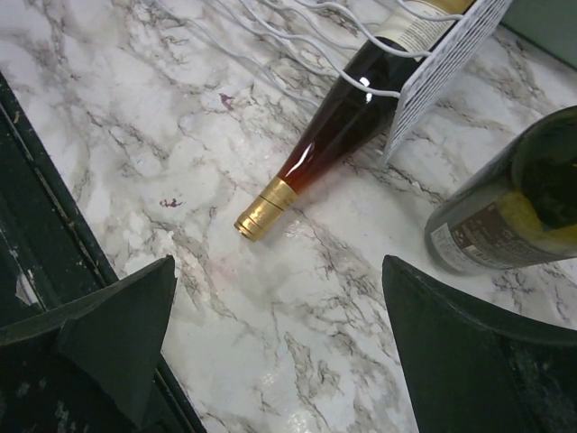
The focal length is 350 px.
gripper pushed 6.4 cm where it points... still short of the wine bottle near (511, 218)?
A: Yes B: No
B
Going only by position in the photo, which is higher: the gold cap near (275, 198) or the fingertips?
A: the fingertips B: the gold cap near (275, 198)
B
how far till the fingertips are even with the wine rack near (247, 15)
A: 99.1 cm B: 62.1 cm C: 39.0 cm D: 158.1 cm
C
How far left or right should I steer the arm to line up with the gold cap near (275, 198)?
0.8 cm left
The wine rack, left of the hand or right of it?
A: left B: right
A
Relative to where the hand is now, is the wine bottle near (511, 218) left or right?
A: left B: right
B
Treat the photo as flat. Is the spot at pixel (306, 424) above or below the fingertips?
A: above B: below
B
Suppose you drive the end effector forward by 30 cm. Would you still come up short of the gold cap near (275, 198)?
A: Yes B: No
B
